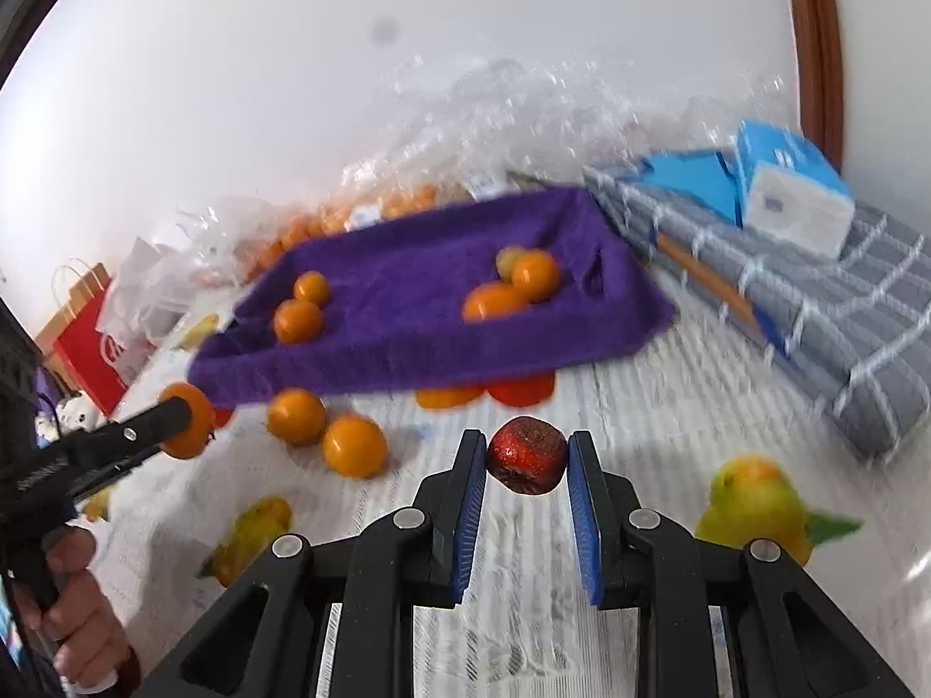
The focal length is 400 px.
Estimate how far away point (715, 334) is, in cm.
22.6
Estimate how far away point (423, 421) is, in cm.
21.7
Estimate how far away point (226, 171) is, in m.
0.49
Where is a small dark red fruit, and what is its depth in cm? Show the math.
Location: (527, 456)
Edge pixels: (512, 491), (542, 421)
Apparent size = sqrt((542 - 512)^2 + (491 - 421)^2) = 76 px
True size ≈ 2.3 cm
Distance from the camera = focal length * true size / apparent size = 400 * 2.3 / 76 = 12.1 cm
